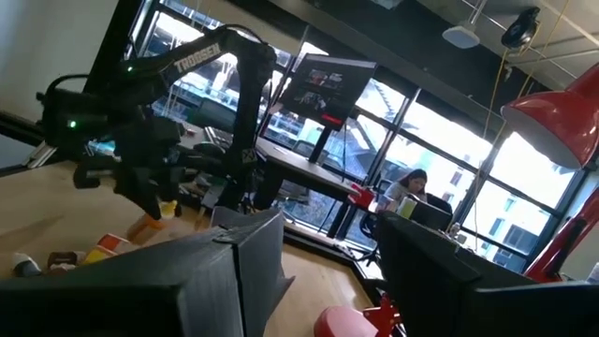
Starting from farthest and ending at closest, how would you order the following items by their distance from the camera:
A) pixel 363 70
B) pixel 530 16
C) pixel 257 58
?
1. pixel 530 16
2. pixel 363 70
3. pixel 257 58

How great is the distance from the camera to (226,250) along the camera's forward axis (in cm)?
6.4

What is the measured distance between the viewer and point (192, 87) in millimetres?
3205

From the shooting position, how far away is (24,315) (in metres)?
0.036

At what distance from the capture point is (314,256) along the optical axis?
30.90 inches

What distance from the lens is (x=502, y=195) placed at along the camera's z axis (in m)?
3.839

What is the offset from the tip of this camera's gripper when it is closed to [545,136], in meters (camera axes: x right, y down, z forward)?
(0.305, -0.062, 0.286)

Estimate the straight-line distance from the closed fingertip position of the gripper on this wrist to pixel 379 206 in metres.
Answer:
2.566

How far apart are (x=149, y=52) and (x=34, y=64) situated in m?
0.994

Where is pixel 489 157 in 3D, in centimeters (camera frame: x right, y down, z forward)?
(227.7, -13.9, 372.2)

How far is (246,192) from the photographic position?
2.456 ft

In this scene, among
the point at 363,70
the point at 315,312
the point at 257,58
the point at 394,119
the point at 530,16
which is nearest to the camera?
the point at 315,312

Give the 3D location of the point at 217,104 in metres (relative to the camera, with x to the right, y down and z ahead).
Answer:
(-0.931, -0.688, 3.237)

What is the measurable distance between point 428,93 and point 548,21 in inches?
47.38

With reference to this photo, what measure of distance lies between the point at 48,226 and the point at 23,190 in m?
0.109

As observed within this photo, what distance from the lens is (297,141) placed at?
3.278 metres

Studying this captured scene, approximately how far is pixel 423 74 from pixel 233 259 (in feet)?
12.295

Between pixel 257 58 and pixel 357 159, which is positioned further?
pixel 357 159

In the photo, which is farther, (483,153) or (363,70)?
(483,153)

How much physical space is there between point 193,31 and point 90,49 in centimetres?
98.9

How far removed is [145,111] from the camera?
460 millimetres

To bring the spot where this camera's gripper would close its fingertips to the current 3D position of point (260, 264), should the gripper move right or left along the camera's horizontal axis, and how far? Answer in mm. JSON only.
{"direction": "left", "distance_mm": 22}

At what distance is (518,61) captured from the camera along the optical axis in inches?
135.22

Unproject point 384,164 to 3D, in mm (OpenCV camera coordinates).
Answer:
(942, -56, 3622)

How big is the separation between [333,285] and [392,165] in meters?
3.133

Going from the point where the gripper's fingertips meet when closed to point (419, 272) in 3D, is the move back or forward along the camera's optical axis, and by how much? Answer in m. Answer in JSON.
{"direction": "back", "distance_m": 0.034}
